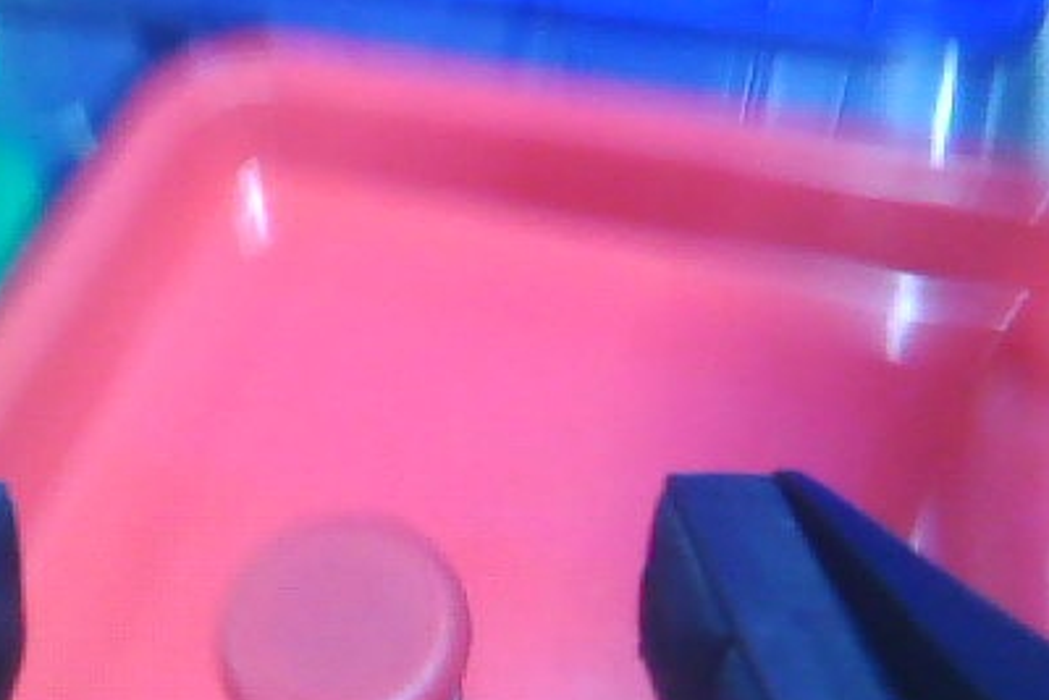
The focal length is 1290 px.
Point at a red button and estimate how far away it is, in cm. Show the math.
Position in the image: (344, 646)
Endpoints: (225, 610), (462, 669)
Span in pixels = sqrt((462 - 225)^2 + (669 - 610)^2) = 244 px
Real span ≈ 3.6 cm
Distance = focal length * real span / span in pixels = 1290 * 3.6 / 244 = 19.0 cm
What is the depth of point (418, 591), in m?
0.19
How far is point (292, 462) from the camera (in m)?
0.30
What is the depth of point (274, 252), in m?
0.35
